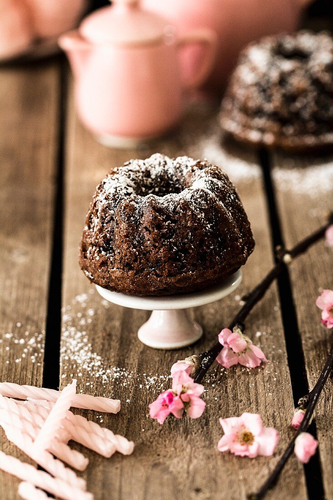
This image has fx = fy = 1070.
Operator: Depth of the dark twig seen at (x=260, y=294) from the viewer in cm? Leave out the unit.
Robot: 50.0
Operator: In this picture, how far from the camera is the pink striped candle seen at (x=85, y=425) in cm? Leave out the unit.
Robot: 43.5
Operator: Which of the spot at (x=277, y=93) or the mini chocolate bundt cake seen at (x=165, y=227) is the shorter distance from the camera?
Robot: mini chocolate bundt cake seen at (x=165, y=227)
